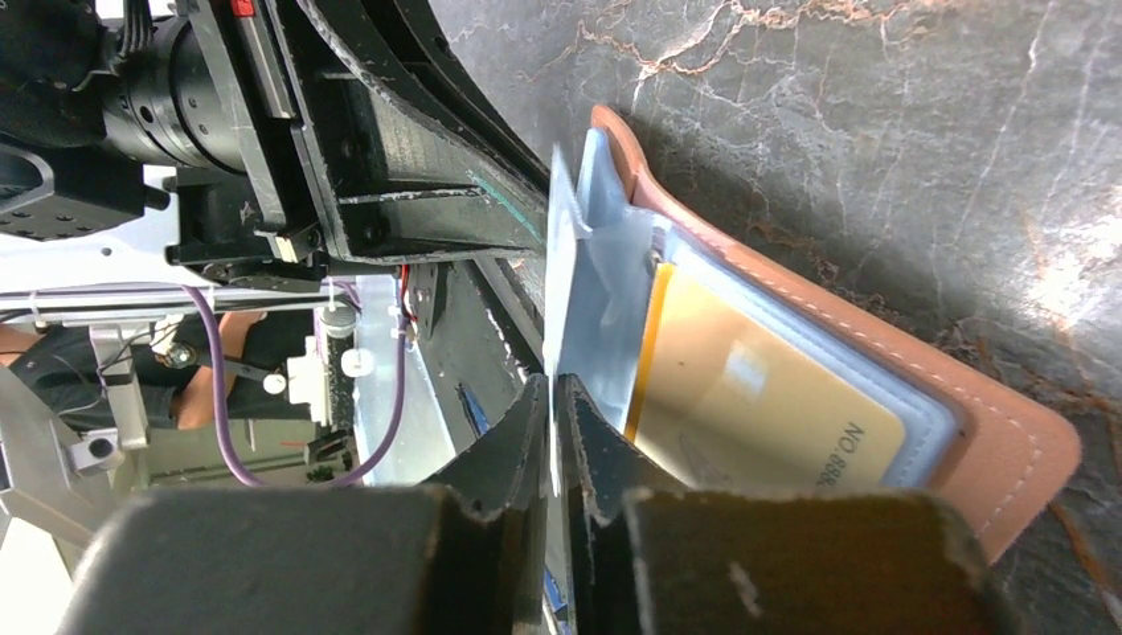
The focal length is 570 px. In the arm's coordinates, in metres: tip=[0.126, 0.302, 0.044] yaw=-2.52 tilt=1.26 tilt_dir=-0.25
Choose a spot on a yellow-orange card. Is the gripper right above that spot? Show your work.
Yellow-orange card: pixel (761, 404)
Spot straight below the gripper: (670, 374)
Offset right in the image ≈ 0.058 m
Offset up in the image ≈ 0.004 m
Image right, in the arm's axes = (cos(yaw), sin(yaw)) = (cos(-2.52), sin(-2.52)) = (-0.813, -0.582)
Image up, in the arm's axes = (-sin(yaw), cos(yaw)) = (0.582, -0.813)
Move = offset right × image right + offset up × image up = 0.058 × (-0.813, -0.582) + 0.004 × (0.582, -0.813) = (-0.045, -0.037) m
Goal = tip + move = (0.126, 0.302) + (-0.045, -0.037) = (0.081, 0.265) m
Length of the move = √((-0.045)² + (-0.037)²) = 0.058 m
Lined up (within 0.02 m)? 0.058 ≥ 0.02, so no
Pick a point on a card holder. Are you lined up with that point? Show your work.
Card holder: pixel (979, 437)
Spot straight below the gripper: (670, 374)
Offset right in the image ≈ 0.091 m
Offset up in the image ≈ 0.005 m (measured in the arm's xy plane; from this camera angle, the point appears below the landing spot)
Image right, in the arm's axes = (cos(yaw), sin(yaw)) = (cos(-2.52), sin(-2.52)) = (-0.813, -0.582)
Image up, in the arm's axes = (-sin(yaw), cos(yaw)) = (0.582, -0.813)
Move = offset right × image right + offset up × image up = 0.091 × (-0.813, -0.582) + 0.005 × (0.582, -0.813) = (-0.071, -0.057) m
Goal = tip + move = (0.126, 0.302) + (-0.071, -0.057) = (0.055, 0.245) m
Length of the move = √((-0.071)² + (-0.057)²) = 0.091 m
Lined up (within 0.02 m)? 0.091 ≥ 0.02, so no
